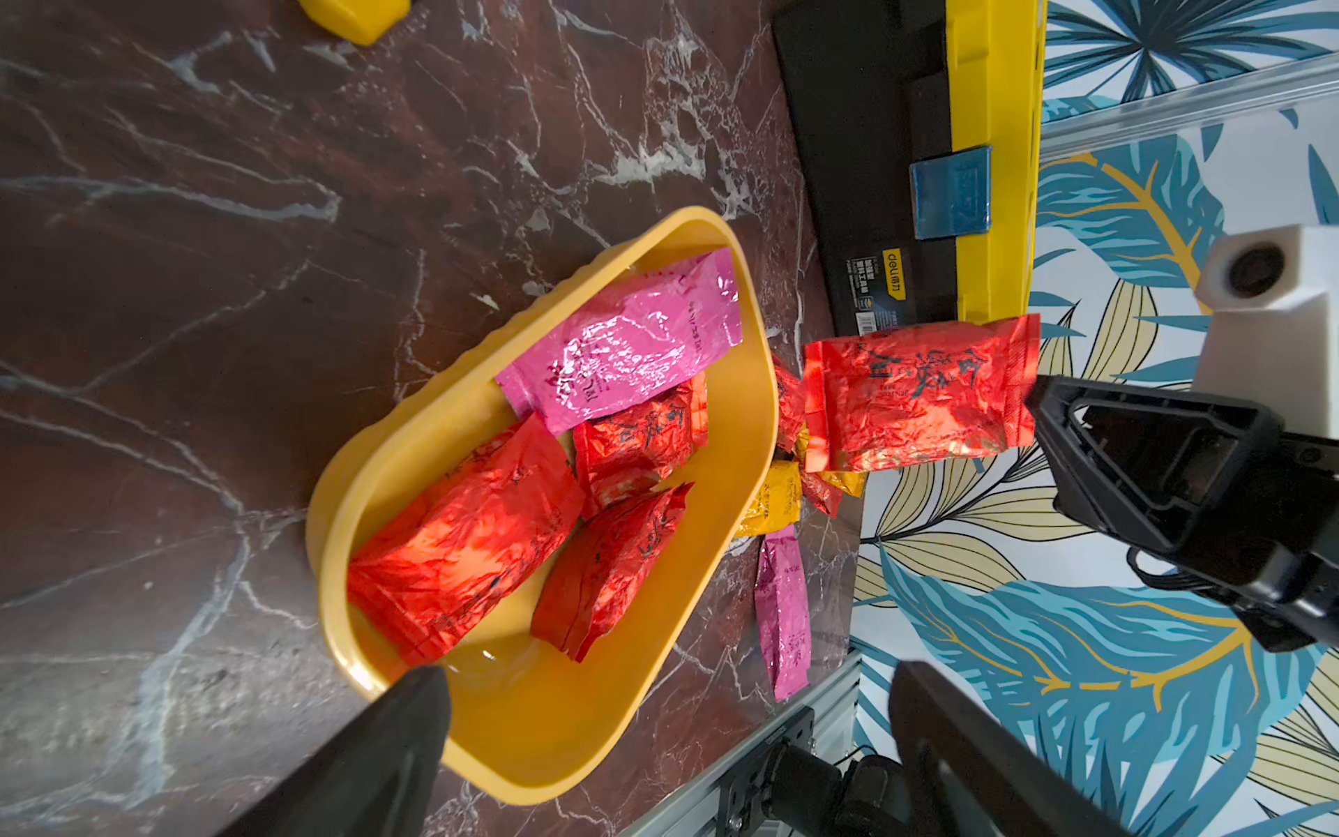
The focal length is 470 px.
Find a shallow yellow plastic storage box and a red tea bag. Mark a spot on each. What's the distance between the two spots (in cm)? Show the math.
Shallow yellow plastic storage box: pixel (541, 713), depth ≈ 21.4 cm
Red tea bag: pixel (457, 550), depth ≈ 18.5 cm
Gap in the image plane ≈ 8.1 cm
Depth gap = 21.4 − 18.5 = 2.9 cm
Distance = √(gap in the image plane² + depth gap²) = √(8.1² + 2.9²) = 8.6 cm
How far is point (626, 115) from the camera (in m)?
0.277
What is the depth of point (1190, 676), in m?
0.525
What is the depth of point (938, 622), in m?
0.682
